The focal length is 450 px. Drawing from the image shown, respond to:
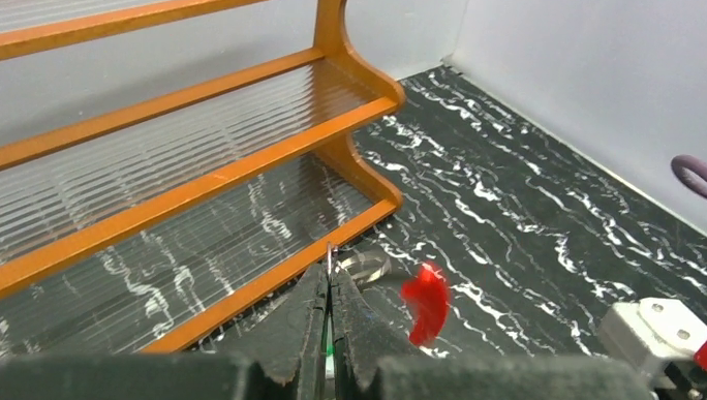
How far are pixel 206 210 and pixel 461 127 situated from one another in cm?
46.0

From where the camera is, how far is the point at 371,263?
0.544m

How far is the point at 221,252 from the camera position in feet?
1.707

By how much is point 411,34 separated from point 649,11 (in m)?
0.368

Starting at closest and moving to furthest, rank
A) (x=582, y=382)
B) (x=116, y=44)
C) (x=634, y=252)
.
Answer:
1. (x=582, y=382)
2. (x=116, y=44)
3. (x=634, y=252)

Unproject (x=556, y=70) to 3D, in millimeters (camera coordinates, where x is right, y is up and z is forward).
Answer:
(365, 232, 828)

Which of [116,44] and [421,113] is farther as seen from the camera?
[421,113]

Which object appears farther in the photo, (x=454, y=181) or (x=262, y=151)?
(x=454, y=181)

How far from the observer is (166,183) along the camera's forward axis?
40.2 centimetres

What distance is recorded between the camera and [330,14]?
0.532 m

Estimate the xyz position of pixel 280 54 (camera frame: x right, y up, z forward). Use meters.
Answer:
(-0.106, 0.210, 0.650)

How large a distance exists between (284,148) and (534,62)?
2.018 feet

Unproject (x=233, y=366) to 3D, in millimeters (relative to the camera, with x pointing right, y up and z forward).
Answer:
(-9, -13, 33)

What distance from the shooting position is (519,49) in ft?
2.828

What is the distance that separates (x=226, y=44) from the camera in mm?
591

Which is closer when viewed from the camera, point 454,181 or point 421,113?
point 454,181

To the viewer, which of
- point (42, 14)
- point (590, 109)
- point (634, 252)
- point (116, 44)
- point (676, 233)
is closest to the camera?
point (42, 14)

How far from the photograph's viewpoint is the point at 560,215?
26.47 inches

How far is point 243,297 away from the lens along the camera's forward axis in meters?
0.459

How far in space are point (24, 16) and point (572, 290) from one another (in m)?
0.617

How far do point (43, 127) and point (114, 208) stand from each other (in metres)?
0.204

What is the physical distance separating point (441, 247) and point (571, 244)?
19.5 cm

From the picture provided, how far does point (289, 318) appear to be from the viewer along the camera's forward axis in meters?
0.093
